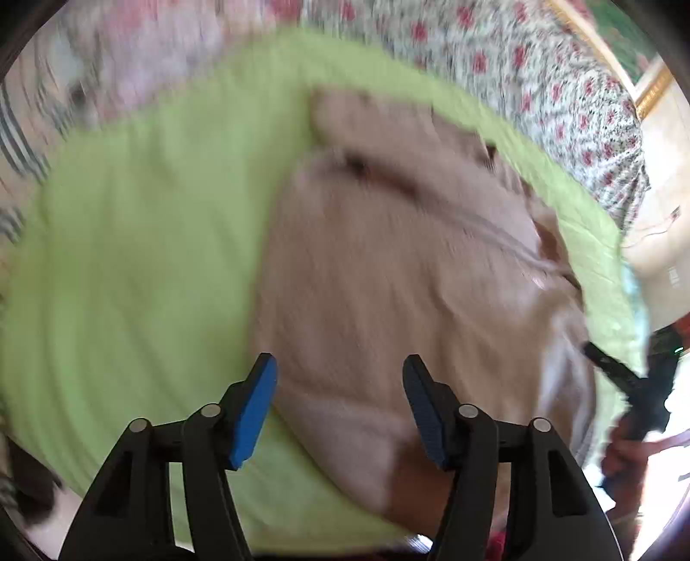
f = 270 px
What's the camera's distance to the spot at x=239, y=116? Answer in cm.
25.6 cm
I want to know how far the spot at x=177, y=473 is from the beige knitted garment @ x=388, y=281. Answer in cm.
21.2 cm
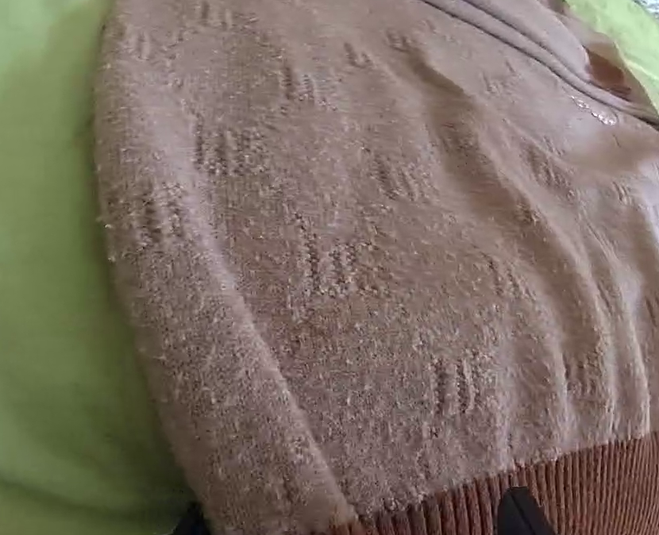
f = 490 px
What's the camera's distance to the beige knit sweater @ x=418, y=214? Answer in cm.
16.7 cm
I want to know how far the beige knit sweater @ x=418, y=214 is from the spot at x=510, y=32. Answer in cm.
25.8 cm
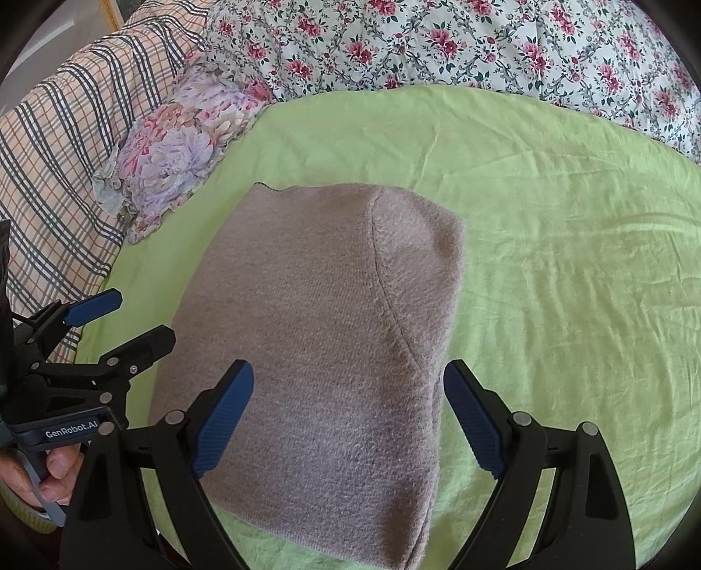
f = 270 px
What's the camera's distance to the sweater @ x=328, y=329? Answer in cm.
16.0 cm
I want to know how far the spot at x=451, y=449 is from the spot at x=435, y=114. Answer in cm.
40.0 cm
